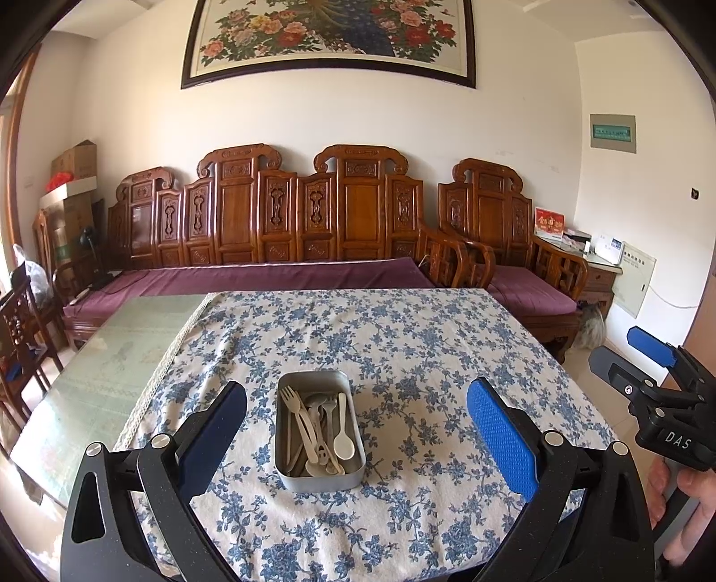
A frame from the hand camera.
> Which one is more in the foreground, the surface at 334,250 or the surface at 548,368?
The surface at 548,368
> Need depth of the surface at 389,227 from the camera. No need to be exact.
1.5 metres
> How far away from the viewer does the surface at 432,150 sit? No need to be exact.
1.4 metres
